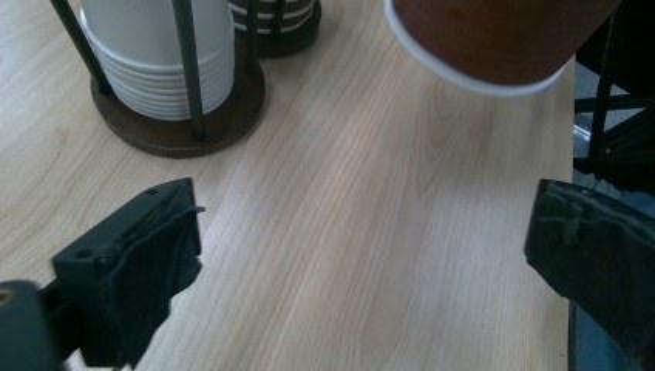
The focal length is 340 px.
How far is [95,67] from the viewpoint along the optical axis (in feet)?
0.60

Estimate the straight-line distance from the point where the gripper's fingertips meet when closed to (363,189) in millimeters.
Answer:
121

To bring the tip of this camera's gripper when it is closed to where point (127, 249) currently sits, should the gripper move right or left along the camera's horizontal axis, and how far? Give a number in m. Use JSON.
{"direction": "left", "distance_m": 0.048}

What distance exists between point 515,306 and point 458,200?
8.1 centimetres

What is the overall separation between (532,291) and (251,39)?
0.834ft

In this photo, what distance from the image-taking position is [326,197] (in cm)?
22.4

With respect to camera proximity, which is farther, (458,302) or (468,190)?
(468,190)

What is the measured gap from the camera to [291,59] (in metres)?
0.27

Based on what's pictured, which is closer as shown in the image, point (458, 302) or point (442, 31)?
point (442, 31)

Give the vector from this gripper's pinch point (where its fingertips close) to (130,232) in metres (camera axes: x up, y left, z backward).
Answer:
(-0.002, 0.049, 0.047)

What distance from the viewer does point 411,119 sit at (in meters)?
0.27

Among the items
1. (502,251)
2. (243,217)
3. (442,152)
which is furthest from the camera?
(442,152)

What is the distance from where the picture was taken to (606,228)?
0.06 m

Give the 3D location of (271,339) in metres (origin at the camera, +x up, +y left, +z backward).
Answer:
(-0.083, 0.030, -0.180)

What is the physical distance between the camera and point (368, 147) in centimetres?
25.0

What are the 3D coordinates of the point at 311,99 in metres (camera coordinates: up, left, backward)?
(0.065, 0.012, -0.256)

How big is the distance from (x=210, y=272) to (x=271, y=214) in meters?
0.05

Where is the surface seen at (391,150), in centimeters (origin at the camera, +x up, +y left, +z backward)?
(2.6, -4.8, -25.4)

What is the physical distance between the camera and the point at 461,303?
21.6cm

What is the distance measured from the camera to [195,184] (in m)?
0.21

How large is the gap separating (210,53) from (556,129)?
30.7cm

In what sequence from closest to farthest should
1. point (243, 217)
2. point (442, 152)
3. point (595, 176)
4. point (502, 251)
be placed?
point (243, 217), point (502, 251), point (442, 152), point (595, 176)

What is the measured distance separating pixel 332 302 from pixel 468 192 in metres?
0.14

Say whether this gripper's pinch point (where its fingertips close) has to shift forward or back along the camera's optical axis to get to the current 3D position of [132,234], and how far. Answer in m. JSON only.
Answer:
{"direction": "back", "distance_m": 0.047}

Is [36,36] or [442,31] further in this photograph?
[36,36]

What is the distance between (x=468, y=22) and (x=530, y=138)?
22.6 centimetres

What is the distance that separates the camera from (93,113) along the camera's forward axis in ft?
0.69
